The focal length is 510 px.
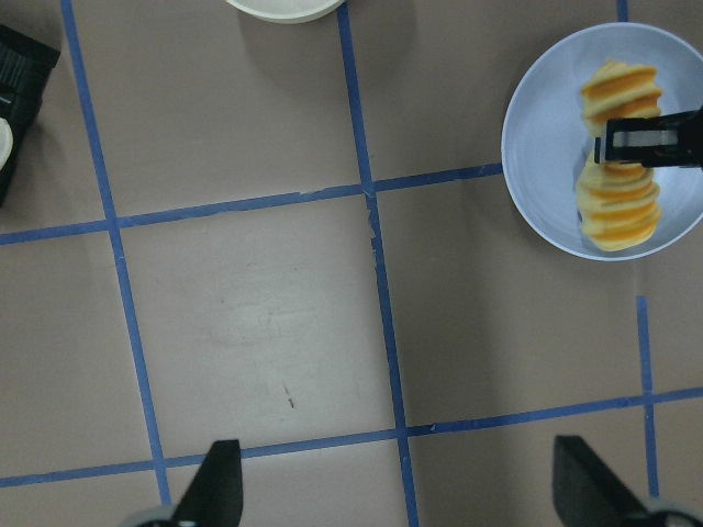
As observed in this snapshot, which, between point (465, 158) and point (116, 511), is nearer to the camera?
point (465, 158)

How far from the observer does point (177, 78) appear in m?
0.45

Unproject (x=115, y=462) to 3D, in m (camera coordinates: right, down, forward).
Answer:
(-0.235, 0.195, 0.502)

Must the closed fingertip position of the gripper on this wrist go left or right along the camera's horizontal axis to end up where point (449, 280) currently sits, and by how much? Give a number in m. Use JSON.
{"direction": "right", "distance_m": 0.077}

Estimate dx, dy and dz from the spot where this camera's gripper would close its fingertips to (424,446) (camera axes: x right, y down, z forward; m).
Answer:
(0.056, 0.120, 0.340)

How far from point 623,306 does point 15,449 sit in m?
0.61

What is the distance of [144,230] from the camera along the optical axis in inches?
18.55

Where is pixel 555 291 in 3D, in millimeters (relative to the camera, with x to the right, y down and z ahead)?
(189, 24, 480)

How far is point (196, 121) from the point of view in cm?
45.8

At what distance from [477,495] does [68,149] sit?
509 mm

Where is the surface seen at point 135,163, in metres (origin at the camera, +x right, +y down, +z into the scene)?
(-0.199, -0.093, 0.463)

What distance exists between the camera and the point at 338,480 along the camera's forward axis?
50.5 centimetres

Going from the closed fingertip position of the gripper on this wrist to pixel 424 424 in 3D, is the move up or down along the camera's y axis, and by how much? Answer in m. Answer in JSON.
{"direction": "down", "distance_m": 0.098}

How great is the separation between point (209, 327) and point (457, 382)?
0.24 meters

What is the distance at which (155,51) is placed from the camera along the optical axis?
44.9 centimetres

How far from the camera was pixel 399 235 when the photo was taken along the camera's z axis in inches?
18.59

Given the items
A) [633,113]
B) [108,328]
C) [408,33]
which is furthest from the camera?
[108,328]

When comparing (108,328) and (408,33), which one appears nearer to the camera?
(408,33)

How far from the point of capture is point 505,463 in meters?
0.50

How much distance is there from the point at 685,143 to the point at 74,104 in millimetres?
483

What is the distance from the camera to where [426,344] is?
1.596 ft

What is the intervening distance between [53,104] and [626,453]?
633mm

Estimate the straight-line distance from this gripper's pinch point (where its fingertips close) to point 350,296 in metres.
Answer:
0.32

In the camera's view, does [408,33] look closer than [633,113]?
No

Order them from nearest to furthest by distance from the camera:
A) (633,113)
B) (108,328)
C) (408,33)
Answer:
(633,113), (408,33), (108,328)

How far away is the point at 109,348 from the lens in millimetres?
486

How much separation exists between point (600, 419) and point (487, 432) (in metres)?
0.11
